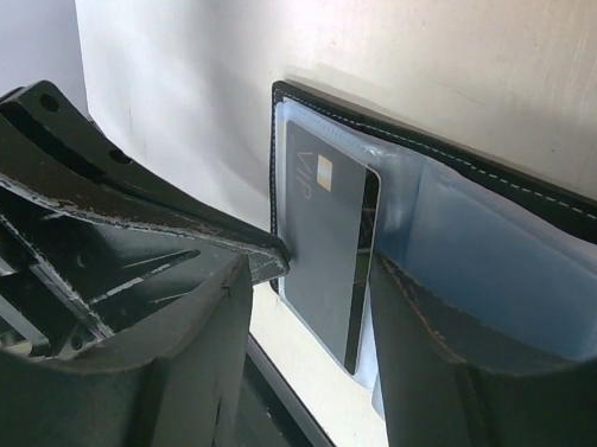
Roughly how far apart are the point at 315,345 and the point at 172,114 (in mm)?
195

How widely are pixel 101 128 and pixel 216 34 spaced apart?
0.370 metres

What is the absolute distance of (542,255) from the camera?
10.6cm

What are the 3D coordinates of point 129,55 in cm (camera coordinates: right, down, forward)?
(-14.1, -14.2, 38.7)

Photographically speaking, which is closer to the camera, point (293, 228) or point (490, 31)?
point (490, 31)

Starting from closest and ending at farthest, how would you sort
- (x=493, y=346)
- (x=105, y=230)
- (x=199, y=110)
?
1. (x=493, y=346)
2. (x=105, y=230)
3. (x=199, y=110)

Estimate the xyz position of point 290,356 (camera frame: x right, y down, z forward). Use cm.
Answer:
(-0.4, 7.0, 24.6)

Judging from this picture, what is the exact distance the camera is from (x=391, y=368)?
0.111 m

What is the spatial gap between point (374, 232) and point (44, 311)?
13.6 centimetres

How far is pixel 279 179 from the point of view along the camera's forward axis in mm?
195

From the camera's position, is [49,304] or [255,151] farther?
[255,151]

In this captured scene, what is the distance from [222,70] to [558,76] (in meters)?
0.179

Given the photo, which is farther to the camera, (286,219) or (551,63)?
(286,219)

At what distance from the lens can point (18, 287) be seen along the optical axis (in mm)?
181

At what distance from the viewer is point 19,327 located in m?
0.187

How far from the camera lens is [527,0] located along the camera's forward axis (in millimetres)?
100

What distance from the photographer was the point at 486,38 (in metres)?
0.111

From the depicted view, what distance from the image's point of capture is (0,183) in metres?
0.158

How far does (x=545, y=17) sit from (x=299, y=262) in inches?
5.01

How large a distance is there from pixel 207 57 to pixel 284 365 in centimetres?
17.5

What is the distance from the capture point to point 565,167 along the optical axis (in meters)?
0.102

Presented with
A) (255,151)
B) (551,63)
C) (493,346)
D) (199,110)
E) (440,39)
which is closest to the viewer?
(493,346)

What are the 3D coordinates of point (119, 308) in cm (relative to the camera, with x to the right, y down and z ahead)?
(-7.7, 3.6, 20.2)
